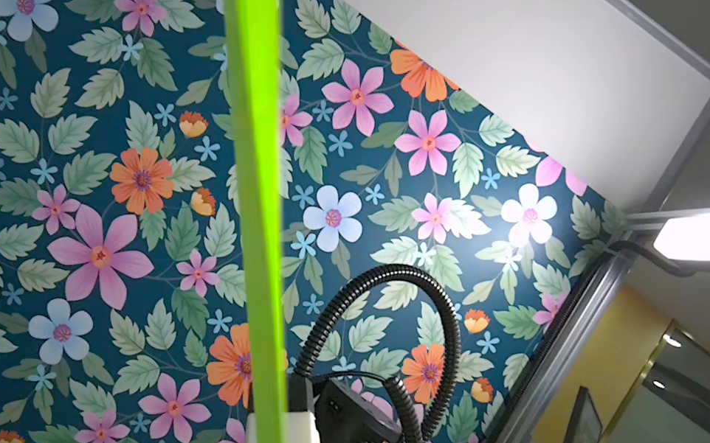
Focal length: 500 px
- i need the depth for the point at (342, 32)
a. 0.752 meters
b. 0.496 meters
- a
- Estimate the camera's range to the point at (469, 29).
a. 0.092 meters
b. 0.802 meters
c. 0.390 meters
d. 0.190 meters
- b
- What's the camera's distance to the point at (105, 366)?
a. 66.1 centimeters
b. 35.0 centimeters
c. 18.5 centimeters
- a
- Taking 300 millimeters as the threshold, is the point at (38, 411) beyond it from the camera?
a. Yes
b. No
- a
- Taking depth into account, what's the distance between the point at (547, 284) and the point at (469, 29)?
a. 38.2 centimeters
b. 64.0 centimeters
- a
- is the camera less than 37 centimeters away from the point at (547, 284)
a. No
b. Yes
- a
